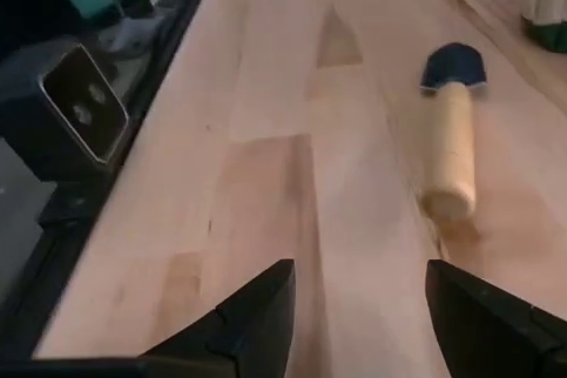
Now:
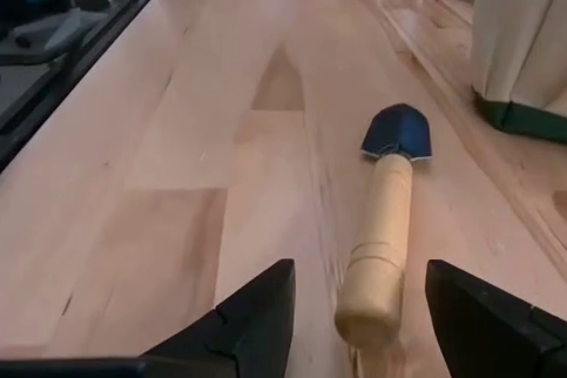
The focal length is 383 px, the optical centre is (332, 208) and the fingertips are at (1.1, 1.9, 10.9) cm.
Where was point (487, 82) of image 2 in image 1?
[536, 7]
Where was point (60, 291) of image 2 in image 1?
[200, 218]
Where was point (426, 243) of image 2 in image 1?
[490, 153]
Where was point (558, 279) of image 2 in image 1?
out of view
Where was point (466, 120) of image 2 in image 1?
[518, 48]
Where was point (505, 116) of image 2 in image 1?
[558, 38]
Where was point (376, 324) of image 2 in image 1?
[454, 198]
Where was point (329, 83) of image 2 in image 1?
[381, 35]
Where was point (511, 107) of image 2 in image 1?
[563, 28]
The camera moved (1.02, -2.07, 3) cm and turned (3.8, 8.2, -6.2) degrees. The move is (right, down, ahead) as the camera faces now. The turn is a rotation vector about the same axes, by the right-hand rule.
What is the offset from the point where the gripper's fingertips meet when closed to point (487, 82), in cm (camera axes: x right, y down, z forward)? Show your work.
Match in image 1: (536, 7)
Lens distortion: small, but the point shifts too little to triangulate reliably
Depth by eye: about 22.4 cm
Right of the camera = (x - centre x) * depth / focal length = (487 - 332) * 22.4 / 383 = 9.1 cm
Down from the camera = (y - centre y) * depth / focal length = (82 - 208) * 22.4 / 383 = -7.4 cm
Offset = (right, down, depth) - fingertips = (9.1, -7.4, 22.4) - (1.1, 1.9, 10.9) = (8.0, -9.3, 11.5) cm
Would closing now pinch that exact spot? no
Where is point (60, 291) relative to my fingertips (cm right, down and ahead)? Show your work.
Match in image 1: (200, 218)
Lens distortion: small
Corrected for the turn = (200, 218) rotated by (-3.8, -8.2, 6.2) degrees = (133, 227)
Shift in x = 133 - 60 = 73 px
Pixels from centre = 133 - 332 = -199 px
Depth = (focal length * move right - pixels from centre * move ahead) / shift = (383 * 1.02 - (-199) * 3) / 73 = (390.66 - (-597)) / 73 = 987.66 / 73 = 13.5 cm
Right of the camera = (x - centre x) * depth / focal length = (60 - 332) * 13.5 / 383 = -9.6 cm
Down from the camera = (y - centre y) * depth / focal length = (291 - 208) * 13.5 / 383 = 2.9 cm
Offset = (right, down, depth) - fingertips = (-9.6, 2.9, 13.5) - (1.1, 1.9, 10.9) = (-10.7, 1.0, 2.6) cm
Would closing now pinch that exact spot? no
